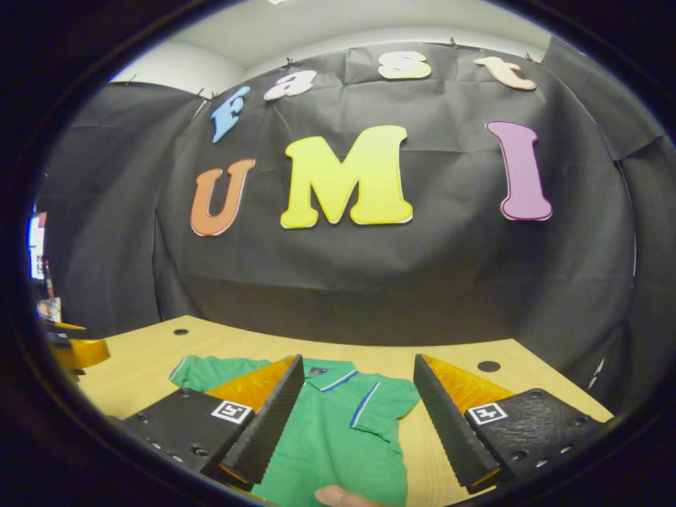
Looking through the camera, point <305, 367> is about 17.4 inches away.
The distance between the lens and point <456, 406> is 2.6 inches.
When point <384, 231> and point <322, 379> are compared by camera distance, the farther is point <384, 231>.
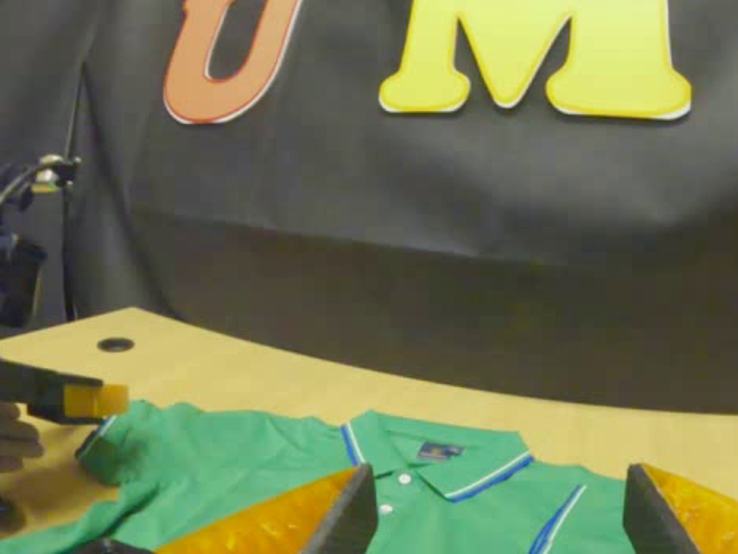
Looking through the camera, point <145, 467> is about 15.0 inches away.
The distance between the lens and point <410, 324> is 23.6 inches.
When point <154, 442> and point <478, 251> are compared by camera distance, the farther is point <478, 251>.
